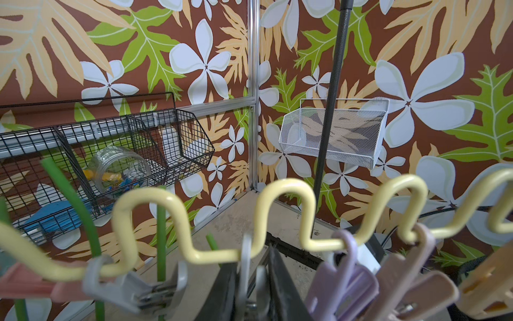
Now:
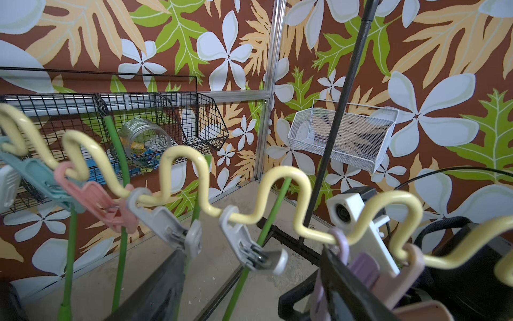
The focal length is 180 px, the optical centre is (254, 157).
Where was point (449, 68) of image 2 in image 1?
[435, 49]
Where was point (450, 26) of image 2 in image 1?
[430, 6]
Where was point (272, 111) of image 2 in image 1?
[260, 117]
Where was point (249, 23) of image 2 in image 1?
[224, 29]
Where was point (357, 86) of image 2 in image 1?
[343, 80]
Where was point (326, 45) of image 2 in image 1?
[306, 43]
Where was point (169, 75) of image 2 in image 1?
[143, 94]
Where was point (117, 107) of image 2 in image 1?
[84, 138]
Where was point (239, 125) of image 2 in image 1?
[227, 136]
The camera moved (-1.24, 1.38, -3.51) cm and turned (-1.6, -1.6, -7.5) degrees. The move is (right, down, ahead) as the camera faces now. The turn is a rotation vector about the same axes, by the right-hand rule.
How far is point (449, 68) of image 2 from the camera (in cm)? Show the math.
Same point in image 1: (435, 49)
Lens distortion: small, but non-square pixels can throw off triangulation
Depth ≈ 42.1 cm
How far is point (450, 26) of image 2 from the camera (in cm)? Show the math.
Same point in image 1: (430, 6)
Lens distortion: small, but non-square pixels can throw off triangulation
Depth ≈ 40.5 cm
